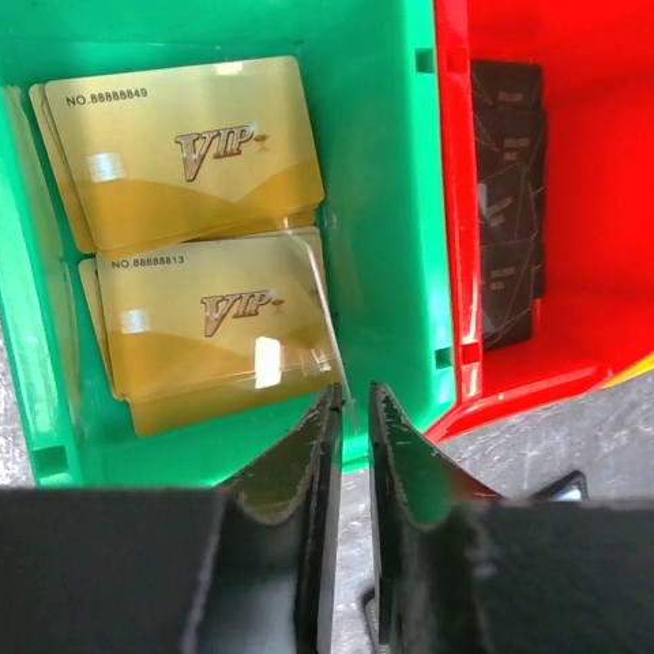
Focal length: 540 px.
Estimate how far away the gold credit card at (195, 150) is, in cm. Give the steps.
Actual size ~ 8.5 cm
Endpoints: (70, 171), (310, 131)
Size in pixels = sqrt((310 - 70)**2 + (171 - 131)**2) = 243 px
Distance = focal length * actual size / size in pixels = 540 * 8.5 / 243 = 18.9 cm
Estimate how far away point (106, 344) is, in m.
0.195
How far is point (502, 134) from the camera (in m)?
0.249
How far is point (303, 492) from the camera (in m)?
0.075
